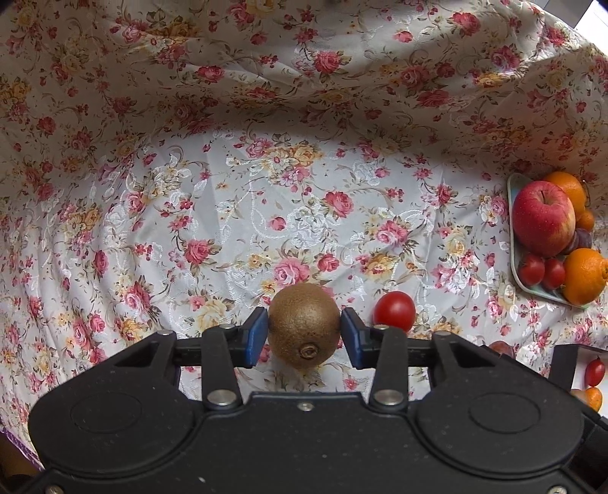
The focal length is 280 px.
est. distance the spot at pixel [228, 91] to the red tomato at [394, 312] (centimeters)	24.3
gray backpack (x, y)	Not in this picture
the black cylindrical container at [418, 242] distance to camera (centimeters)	Not in frame
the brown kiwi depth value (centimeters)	13.4
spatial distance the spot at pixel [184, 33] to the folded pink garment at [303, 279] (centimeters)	Not found
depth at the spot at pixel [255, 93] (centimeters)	23.4
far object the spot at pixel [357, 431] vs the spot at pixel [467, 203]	spot at pixel [467, 203]
